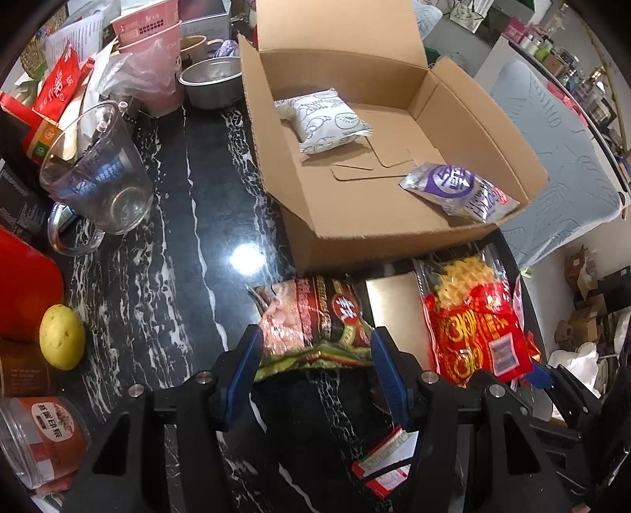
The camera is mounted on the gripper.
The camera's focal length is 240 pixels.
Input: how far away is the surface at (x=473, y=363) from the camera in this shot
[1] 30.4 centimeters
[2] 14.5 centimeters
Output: [2] 14.5 centimeters
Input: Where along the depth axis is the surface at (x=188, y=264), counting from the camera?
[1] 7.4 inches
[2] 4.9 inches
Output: [1] 7.4 inches
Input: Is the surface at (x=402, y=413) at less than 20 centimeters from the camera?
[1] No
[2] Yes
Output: [2] Yes
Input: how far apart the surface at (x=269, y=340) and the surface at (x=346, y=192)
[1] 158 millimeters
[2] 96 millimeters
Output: [1] 158 millimeters
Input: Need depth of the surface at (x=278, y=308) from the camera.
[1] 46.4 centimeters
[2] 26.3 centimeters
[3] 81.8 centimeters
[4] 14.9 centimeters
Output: [4] 14.9 centimeters
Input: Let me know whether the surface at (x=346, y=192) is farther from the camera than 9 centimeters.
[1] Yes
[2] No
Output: [1] Yes
